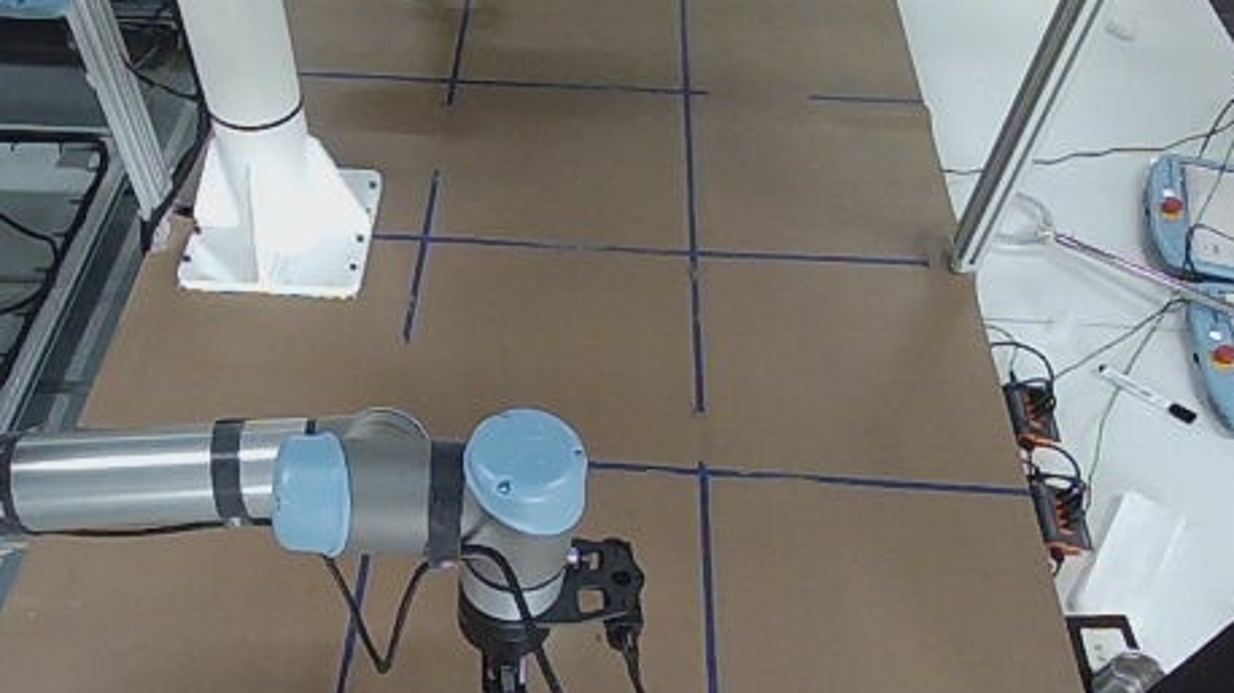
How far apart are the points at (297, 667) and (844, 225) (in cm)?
103.5
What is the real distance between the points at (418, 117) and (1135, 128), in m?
1.31
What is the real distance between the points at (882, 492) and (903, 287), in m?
0.37
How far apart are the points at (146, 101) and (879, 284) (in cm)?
104.8
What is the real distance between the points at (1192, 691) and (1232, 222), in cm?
129.0
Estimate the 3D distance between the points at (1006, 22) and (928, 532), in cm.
139.0
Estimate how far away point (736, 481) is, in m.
1.23
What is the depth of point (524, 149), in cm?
161.8
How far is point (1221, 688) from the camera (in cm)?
87.3
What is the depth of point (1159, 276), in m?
1.57
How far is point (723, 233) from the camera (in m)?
1.50
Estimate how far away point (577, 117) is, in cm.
166.2
